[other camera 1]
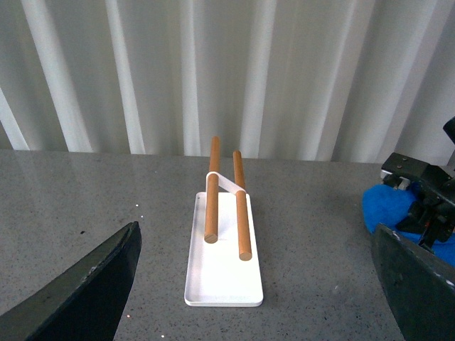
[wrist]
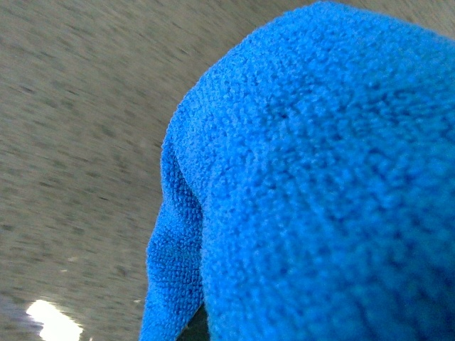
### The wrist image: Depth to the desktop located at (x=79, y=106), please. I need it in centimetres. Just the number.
13.0

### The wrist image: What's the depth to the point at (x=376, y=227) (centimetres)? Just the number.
4.4

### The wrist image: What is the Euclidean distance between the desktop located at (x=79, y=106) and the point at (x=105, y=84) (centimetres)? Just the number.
1.6

